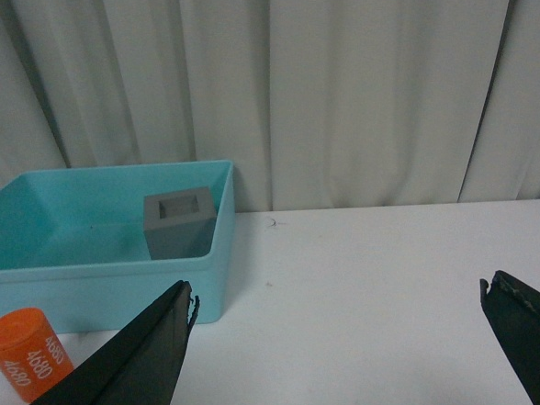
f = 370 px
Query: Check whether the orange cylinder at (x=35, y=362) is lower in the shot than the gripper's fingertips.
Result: yes
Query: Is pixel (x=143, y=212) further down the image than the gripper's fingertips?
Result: no
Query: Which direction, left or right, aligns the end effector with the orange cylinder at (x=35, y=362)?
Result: left
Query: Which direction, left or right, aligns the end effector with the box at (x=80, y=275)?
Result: left
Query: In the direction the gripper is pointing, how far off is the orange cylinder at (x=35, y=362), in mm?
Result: 127mm
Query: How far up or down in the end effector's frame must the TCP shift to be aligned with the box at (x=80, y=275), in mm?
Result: down: 170mm
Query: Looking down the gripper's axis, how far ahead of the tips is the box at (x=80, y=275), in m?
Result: 0.195m
